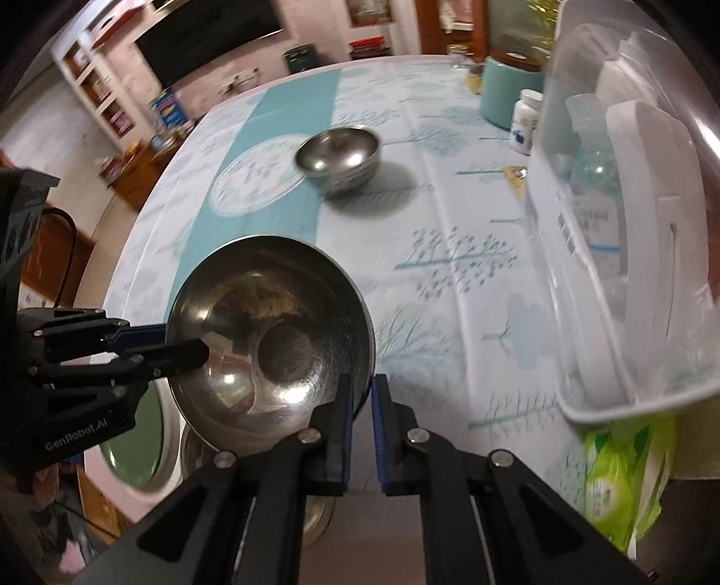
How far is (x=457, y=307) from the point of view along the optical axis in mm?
247

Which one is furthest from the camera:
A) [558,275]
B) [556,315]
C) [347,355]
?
[556,315]

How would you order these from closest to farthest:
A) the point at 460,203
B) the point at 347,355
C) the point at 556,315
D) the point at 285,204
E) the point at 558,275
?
the point at 347,355 → the point at 558,275 → the point at 556,315 → the point at 460,203 → the point at 285,204

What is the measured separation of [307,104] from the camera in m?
0.477

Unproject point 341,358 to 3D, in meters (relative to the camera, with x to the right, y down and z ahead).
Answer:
(-0.011, 0.025, 0.145)

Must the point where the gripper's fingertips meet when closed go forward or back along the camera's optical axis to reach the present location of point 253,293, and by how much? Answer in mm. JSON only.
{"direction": "forward", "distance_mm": 30}

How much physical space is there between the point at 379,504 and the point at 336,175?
12.85 inches

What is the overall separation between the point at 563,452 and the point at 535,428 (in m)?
0.042

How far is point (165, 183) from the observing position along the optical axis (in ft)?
1.593

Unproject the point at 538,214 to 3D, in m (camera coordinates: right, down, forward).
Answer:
(0.147, -0.080, 0.185)

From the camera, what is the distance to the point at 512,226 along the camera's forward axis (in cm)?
26.9

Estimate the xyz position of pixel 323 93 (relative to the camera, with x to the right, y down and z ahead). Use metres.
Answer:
(-0.088, -0.508, 0.492)

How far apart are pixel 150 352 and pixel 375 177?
325 millimetres

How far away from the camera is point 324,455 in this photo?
7.5 centimetres

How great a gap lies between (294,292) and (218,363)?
6.7 centimetres

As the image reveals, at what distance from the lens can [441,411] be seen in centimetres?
21.5

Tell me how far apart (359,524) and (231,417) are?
0.496 feet

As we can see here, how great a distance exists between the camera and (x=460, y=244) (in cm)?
27.2

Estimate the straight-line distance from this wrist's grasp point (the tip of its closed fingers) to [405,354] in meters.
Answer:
0.117

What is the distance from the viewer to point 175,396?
0.394 feet

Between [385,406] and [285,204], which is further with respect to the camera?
[285,204]

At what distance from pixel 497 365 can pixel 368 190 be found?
0.834 feet

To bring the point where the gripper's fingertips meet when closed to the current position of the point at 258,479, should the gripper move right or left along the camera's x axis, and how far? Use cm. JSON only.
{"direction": "left", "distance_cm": 3.0}

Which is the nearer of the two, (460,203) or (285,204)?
(460,203)

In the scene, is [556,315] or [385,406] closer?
[385,406]

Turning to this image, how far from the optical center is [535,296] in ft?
0.770

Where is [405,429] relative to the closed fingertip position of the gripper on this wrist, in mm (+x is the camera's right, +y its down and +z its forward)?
(14, 4, -43)
